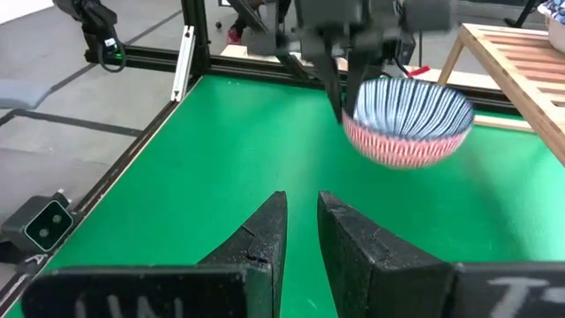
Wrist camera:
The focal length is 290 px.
Give the depth of the surface at (18,184) relative to the camera.
(a) 57.5 centimetres (b) 113.0 centimetres
Answer: a
please estimate depth for the surface at (70,151)
(a) 47.4 centimetres (b) 303.1 centimetres (c) 88.0 centimetres (d) 163.3 centimetres
Answer: d
What's the z-distance of the surface at (482,254) from the camera?
(a) 59.3 centimetres (b) 104.4 centimetres (c) 183.7 centimetres (d) 33.7 centimetres
Answer: d
How far off is the surface at (213,82) from whoever took this picture?
(a) 276.5 centimetres (b) 28.9 centimetres (c) 130.3 centimetres (d) 61.4 centimetres
Answer: d
Depth estimate for the surface at (430,29), please.
(a) 23.5 centimetres (b) 224.4 centimetres (c) 105.7 centimetres (d) 49.8 centimetres
Answer: a
From the camera, how far is the surface at (250,231)?
(a) 27.1 centimetres (b) 17.5 centimetres (c) 7.3 centimetres (d) 11.3 centimetres
Answer: c
How far does the camera sit from the surface at (293,243)?
(a) 33.7 centimetres (b) 20.7 centimetres (c) 12.7 centimetres (d) 55.0 centimetres
Answer: a
Give an estimate of the distance between the surface at (250,231) and the surface at (482,254).
(a) 3.9 centimetres (b) 17.5 centimetres (c) 8.2 centimetres (d) 37.4 centimetres
Answer: d
